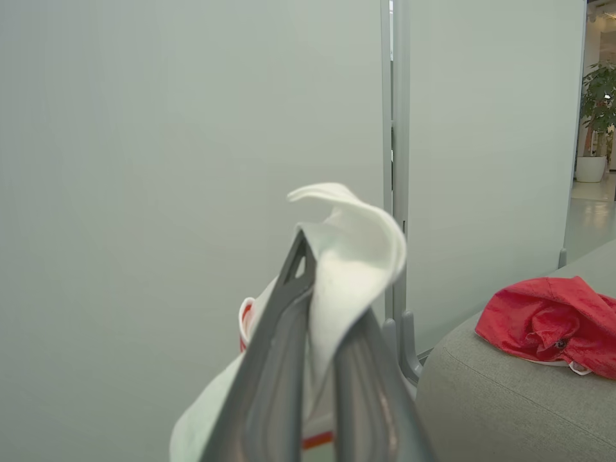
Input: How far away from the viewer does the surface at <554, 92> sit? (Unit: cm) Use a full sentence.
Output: From the viewpoint of this photo, the surface at <554, 92> is 105.6 centimeters away.
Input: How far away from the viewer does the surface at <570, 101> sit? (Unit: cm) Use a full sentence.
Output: From the viewpoint of this photo, the surface at <570, 101> is 112.2 centimeters away.
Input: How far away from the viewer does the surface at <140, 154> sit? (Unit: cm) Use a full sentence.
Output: From the viewpoint of this photo, the surface at <140, 154> is 47.3 centimeters away.
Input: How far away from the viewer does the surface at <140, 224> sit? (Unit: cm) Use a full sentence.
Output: From the viewpoint of this photo, the surface at <140, 224> is 49.8 centimeters away.
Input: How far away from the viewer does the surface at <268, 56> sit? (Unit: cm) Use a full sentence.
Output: From the viewpoint of this photo, the surface at <268, 56> is 53.3 centimeters away.
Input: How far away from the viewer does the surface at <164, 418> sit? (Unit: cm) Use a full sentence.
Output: From the viewpoint of this photo, the surface at <164, 418> is 58.8 centimeters away.
